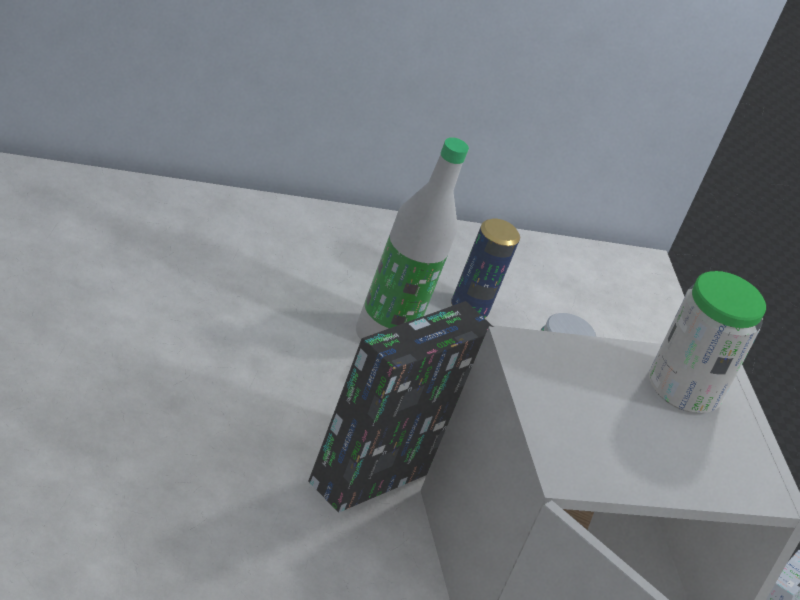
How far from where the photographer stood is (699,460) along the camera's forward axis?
2.32m

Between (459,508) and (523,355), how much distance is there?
0.19 meters

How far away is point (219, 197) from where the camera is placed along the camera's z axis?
2.88m

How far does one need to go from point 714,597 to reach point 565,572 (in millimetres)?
323

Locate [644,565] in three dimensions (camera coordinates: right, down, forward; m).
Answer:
(0.286, 0.310, 2.539)

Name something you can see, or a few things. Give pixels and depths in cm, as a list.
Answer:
- box (397, 405): 240.2 cm
- can (487, 265): 277.5 cm

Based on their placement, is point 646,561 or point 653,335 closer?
point 646,561

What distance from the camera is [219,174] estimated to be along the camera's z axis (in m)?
2.91

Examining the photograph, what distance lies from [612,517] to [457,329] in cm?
33.4

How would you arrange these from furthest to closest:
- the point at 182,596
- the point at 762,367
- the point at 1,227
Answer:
1. the point at 762,367
2. the point at 1,227
3. the point at 182,596

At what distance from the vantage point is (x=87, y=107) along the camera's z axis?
9.201 ft

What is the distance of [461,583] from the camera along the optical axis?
94.12 inches

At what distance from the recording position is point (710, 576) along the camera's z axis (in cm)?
247.0

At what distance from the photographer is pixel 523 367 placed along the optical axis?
7.732 feet

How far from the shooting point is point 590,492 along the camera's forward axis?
7.307 feet

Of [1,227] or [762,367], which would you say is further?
[762,367]

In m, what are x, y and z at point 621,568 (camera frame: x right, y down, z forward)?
(0.219, 0.266, 2.151)

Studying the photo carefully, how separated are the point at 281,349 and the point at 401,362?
34.8 cm
